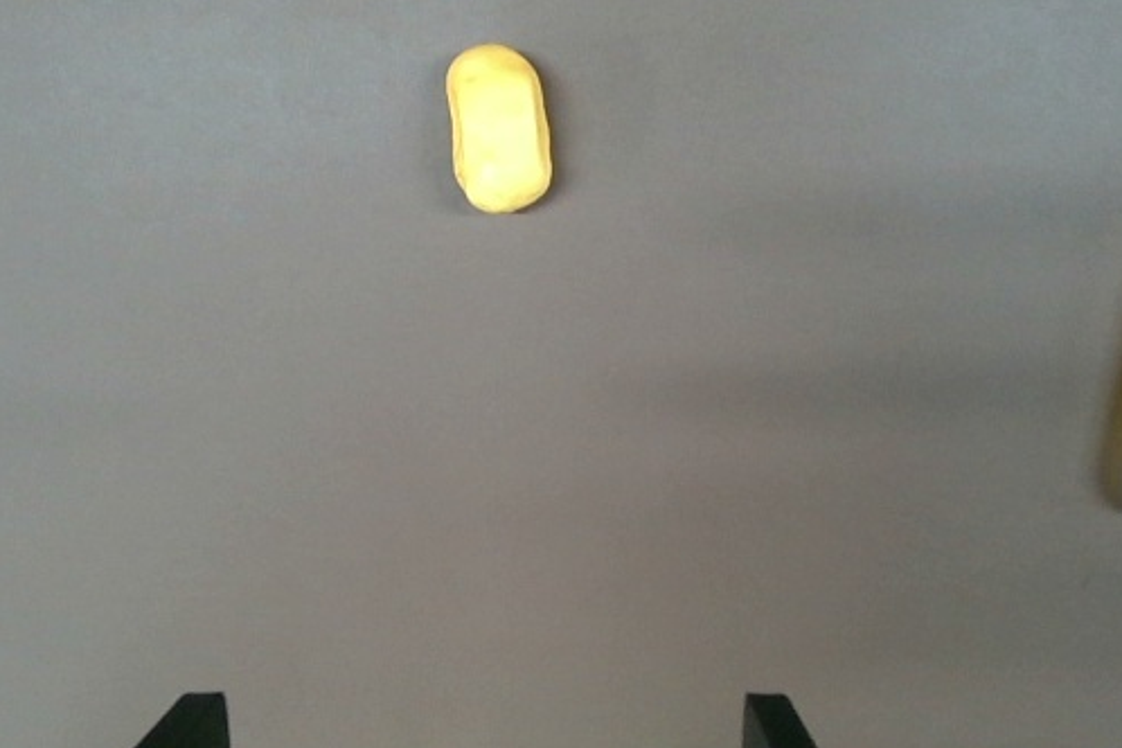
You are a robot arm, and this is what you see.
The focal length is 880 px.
Prompt: need width of the potato seen at (496, 129)
Give it in mm.
Response: 54mm

Prompt: Tell me the actual length of the potato seen at (496, 129). Give it in mm.
Response: 90mm

Prompt: Quick one: depth of the potato seen at (496, 129)? Give it in mm.
Response: 471mm

